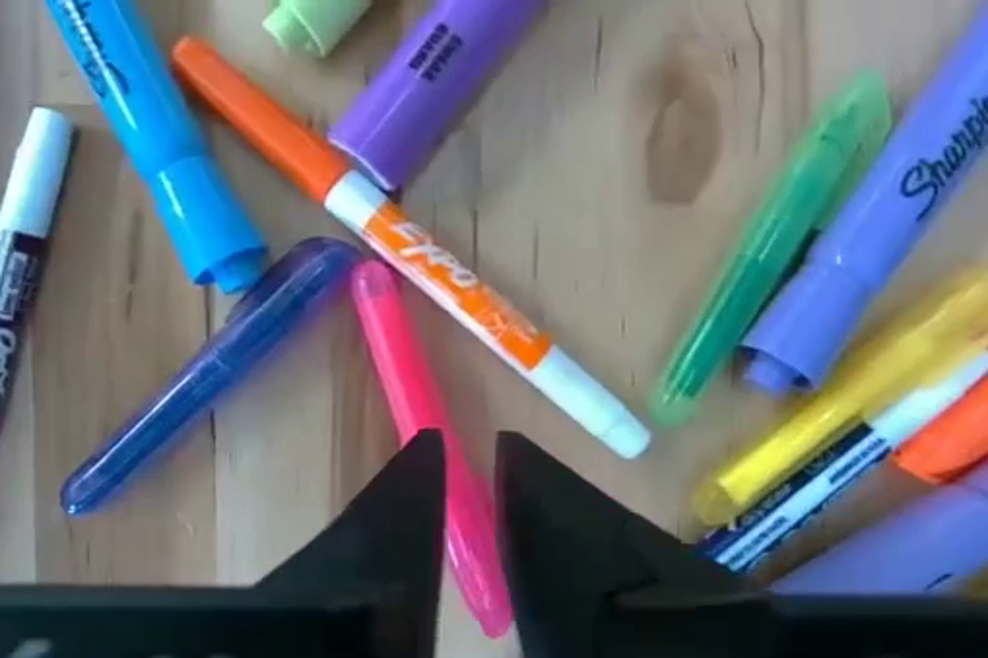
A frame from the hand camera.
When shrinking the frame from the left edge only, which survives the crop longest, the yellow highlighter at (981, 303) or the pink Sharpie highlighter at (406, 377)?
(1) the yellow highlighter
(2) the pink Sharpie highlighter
1

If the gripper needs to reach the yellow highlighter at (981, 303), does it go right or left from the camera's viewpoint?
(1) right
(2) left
1

